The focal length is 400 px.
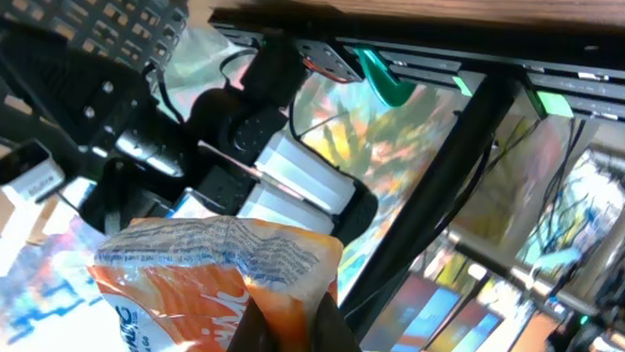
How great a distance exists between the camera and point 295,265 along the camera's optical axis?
9.2 cm

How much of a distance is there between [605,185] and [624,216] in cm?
26.8

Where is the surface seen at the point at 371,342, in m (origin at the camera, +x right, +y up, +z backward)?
(0.220, -0.625, -1.521)

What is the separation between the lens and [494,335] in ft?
8.281

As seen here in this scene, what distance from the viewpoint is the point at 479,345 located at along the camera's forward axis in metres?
2.372

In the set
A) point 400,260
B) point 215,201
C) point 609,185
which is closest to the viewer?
point 400,260

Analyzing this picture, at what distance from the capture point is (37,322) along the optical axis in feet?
3.121

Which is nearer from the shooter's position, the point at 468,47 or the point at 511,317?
the point at 468,47

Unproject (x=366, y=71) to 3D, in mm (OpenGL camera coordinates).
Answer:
(46, 91, -353)

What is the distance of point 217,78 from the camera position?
1054mm

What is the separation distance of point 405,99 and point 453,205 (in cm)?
14.8

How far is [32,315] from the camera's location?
936 mm

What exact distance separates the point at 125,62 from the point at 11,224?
0.629 m

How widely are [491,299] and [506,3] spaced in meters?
2.282

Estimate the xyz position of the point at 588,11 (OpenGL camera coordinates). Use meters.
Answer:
(0.132, 0.079, -0.203)

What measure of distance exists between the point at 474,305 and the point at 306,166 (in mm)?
1891

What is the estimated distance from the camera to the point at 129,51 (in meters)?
0.462

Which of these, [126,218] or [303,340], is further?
[126,218]

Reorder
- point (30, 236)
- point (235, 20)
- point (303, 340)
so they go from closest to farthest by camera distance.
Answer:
1. point (303, 340)
2. point (235, 20)
3. point (30, 236)

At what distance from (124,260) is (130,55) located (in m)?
0.427

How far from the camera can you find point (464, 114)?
27.5 centimetres

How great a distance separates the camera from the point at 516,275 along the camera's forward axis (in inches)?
50.47

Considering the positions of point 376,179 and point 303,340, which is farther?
point 376,179
